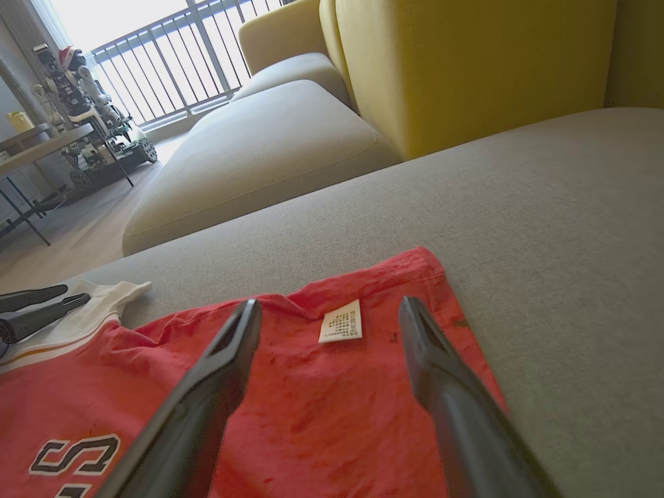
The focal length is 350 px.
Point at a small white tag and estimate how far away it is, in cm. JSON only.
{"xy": [340, 328], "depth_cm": 20.5}
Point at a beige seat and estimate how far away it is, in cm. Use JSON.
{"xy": [284, 144], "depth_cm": 68.5}
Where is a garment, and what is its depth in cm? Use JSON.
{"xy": [328, 440], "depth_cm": 16.2}
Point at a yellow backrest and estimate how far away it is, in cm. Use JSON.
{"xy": [471, 68], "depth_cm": 49.2}
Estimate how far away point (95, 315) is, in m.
0.31
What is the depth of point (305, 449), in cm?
16.3
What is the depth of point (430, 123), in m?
0.55
